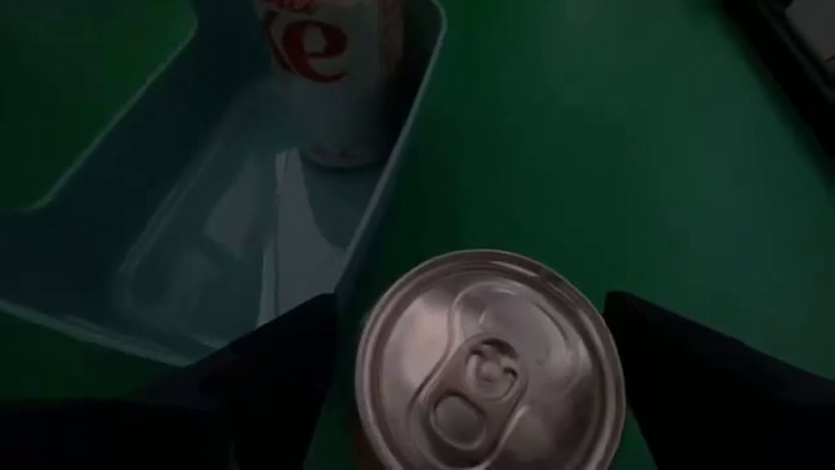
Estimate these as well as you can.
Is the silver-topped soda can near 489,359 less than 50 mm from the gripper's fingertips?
yes

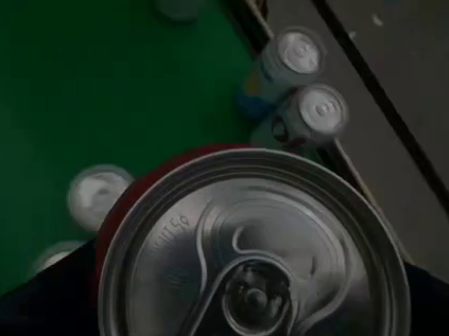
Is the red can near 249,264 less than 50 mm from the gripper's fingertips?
yes

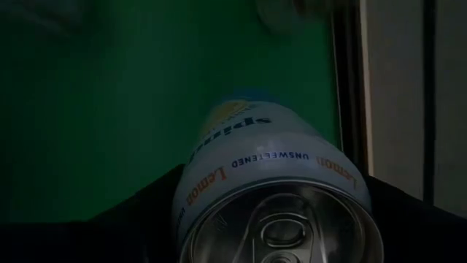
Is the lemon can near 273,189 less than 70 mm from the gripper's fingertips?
yes

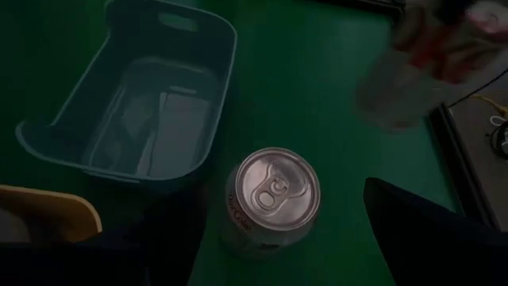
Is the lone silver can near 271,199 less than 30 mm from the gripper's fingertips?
no

